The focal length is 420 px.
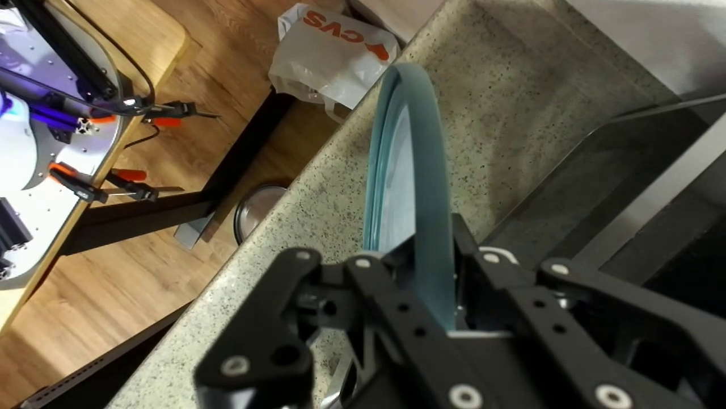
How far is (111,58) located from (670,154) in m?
0.730

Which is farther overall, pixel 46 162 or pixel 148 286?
pixel 148 286

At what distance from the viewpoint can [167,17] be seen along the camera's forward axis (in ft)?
2.088

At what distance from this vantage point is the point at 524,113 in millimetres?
514

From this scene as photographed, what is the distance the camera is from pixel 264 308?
10.3cm

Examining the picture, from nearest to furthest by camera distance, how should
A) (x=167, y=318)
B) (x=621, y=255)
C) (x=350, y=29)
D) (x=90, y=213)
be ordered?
(x=621, y=255) < (x=90, y=213) < (x=167, y=318) < (x=350, y=29)

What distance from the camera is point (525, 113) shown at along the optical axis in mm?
514

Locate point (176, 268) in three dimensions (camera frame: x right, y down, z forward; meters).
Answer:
(-0.701, 0.234, 1.544)

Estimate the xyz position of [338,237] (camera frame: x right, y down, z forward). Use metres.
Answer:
(-0.037, 0.043, 0.559)

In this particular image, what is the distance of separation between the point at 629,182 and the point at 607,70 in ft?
0.613

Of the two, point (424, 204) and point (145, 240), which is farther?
point (145, 240)

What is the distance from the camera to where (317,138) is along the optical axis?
55.73 inches

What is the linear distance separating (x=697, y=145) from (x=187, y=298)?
1605 millimetres

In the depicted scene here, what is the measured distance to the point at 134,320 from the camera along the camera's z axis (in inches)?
62.59

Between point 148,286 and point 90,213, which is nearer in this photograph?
point 90,213

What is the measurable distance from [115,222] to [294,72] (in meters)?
0.554

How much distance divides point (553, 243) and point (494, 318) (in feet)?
0.735

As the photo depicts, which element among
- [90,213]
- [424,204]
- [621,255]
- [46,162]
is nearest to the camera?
[424,204]

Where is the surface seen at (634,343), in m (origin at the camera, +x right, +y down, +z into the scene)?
(0.069, 0.035, 0.106)

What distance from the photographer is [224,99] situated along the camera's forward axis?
1.455 m

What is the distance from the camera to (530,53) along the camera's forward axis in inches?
19.90

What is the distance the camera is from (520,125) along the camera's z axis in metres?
0.516

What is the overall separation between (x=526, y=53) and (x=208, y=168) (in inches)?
48.82
